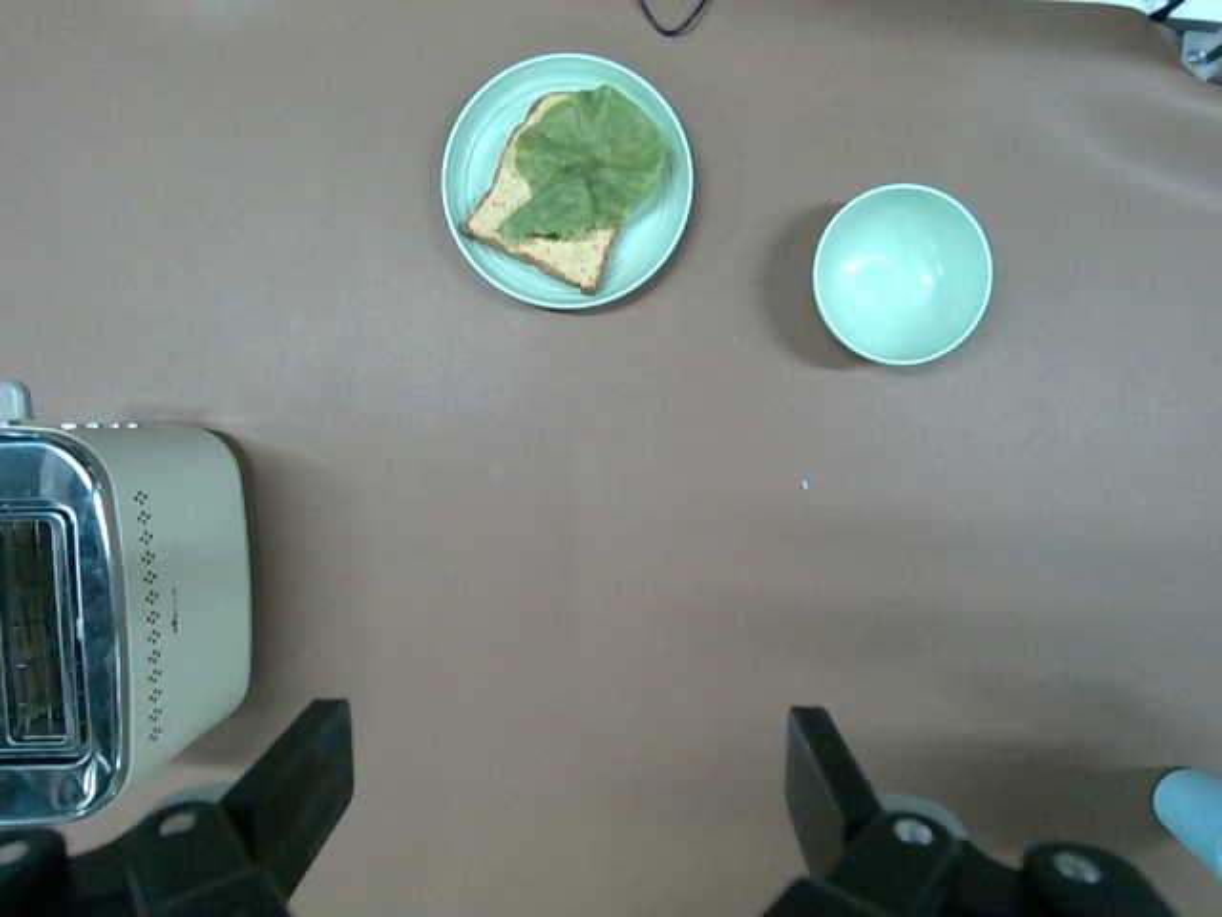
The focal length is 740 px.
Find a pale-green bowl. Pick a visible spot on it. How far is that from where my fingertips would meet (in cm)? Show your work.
Where the fingertips would meet: at (570, 746), depth ≈ 16.4 cm
Pale-green bowl: at (902, 258), depth ≈ 59.4 cm
Ahead = object depth − fingertip depth = 59.4 − 16.4 = 43.0 cm
Right of the fingertips ≈ 24.0 cm
Down from the fingertips ≈ -23.0 cm
Total distance = √(ahead² + right² + down²) = √(43.0² + 24.0² + (-23.0)²) = 54.4 cm
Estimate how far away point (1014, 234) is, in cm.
60.5
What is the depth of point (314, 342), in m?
0.62
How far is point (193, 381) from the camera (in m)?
0.62
